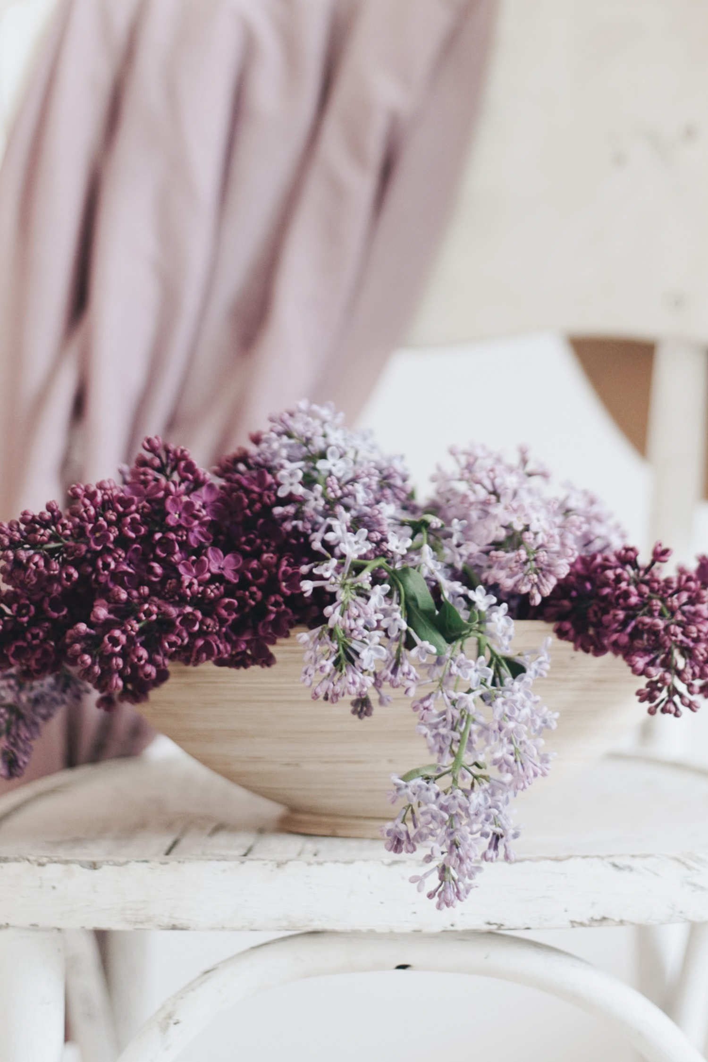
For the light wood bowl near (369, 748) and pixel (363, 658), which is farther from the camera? the light wood bowl near (369, 748)
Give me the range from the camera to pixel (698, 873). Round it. 27 inches
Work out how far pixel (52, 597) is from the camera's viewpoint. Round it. 26 inches
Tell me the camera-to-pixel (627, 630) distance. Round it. 26 inches
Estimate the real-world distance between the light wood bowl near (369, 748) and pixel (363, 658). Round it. 4 inches
